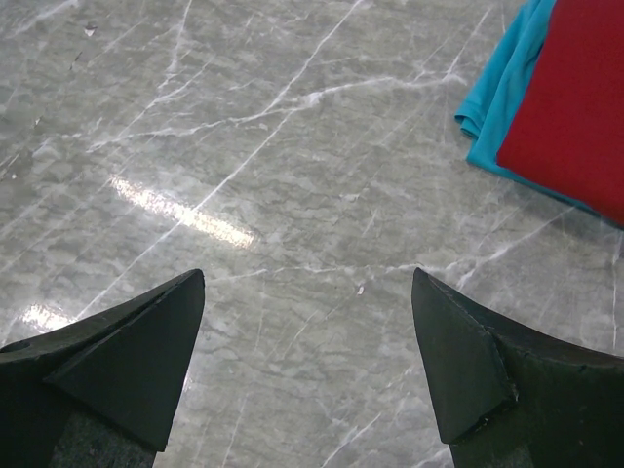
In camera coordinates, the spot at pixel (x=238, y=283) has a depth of 329mm.
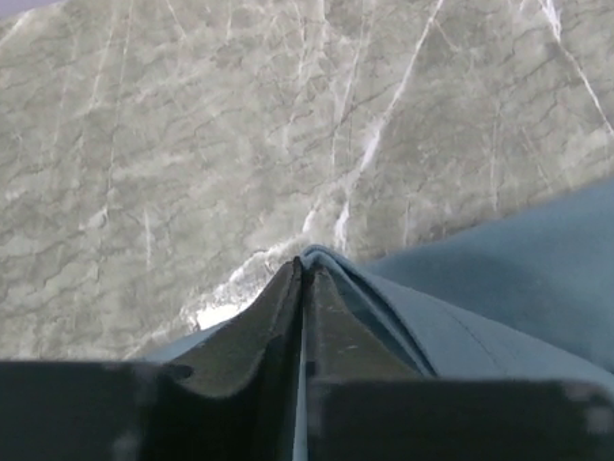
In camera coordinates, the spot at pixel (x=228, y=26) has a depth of 269mm.
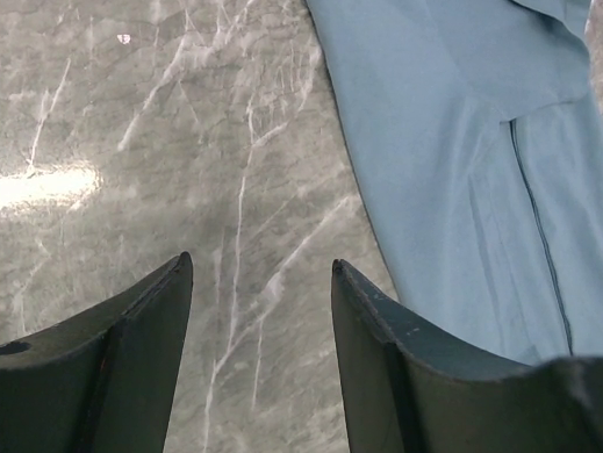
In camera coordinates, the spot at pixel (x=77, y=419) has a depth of 67mm.
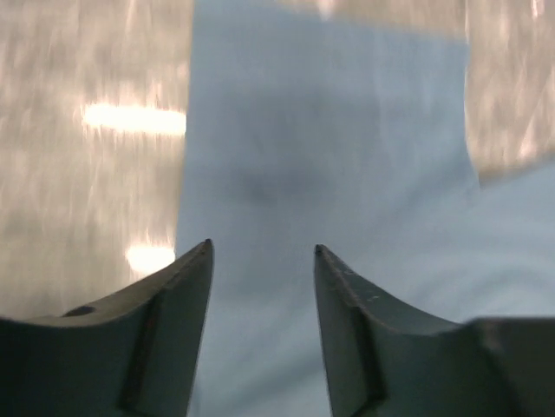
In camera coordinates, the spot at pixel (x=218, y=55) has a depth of 211mm.
